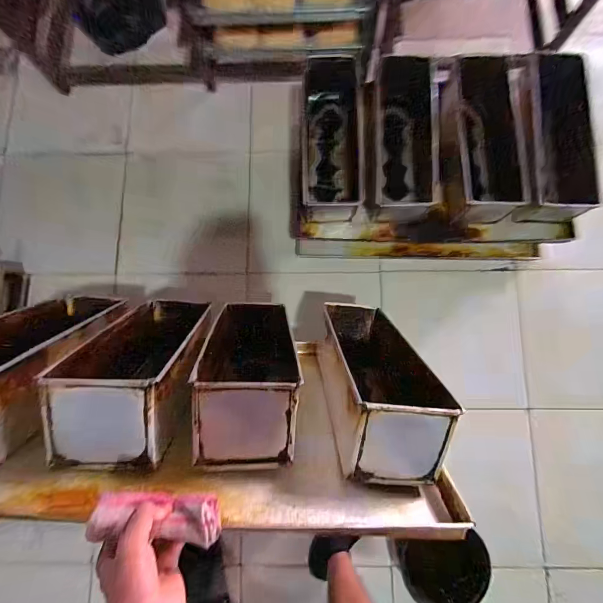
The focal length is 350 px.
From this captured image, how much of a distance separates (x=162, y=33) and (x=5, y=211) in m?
0.832

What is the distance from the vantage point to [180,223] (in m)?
1.312

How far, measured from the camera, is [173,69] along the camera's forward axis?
4.469 ft

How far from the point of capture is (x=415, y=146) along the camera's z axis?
3.109ft

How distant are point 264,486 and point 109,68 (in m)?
1.500

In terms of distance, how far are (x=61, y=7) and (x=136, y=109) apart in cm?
37.7

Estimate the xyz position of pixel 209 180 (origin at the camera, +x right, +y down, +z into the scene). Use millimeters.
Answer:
(-344, -452, 1286)

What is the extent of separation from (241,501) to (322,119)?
925 mm

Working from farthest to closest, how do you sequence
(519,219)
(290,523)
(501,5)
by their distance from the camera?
1. (501,5)
2. (519,219)
3. (290,523)

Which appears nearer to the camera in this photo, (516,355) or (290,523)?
(290,523)

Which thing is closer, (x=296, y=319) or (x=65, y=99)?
(x=296, y=319)

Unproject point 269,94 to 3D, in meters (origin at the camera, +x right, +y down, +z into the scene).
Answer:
(-0.104, -0.665, 1.110)

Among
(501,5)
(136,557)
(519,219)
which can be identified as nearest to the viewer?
(136,557)

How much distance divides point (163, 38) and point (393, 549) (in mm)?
1818

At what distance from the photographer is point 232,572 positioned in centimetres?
89.7

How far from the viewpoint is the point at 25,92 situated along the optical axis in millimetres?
1115

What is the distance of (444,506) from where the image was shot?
0.461 meters

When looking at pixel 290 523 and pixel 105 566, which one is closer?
pixel 105 566

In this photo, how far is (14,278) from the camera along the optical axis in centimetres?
97.3

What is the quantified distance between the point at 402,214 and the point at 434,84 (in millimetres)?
334

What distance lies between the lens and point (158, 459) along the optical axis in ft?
1.417

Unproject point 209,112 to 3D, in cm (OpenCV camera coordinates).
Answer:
(-31.3, -64.6, 117.8)

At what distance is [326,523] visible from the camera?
41.6 centimetres
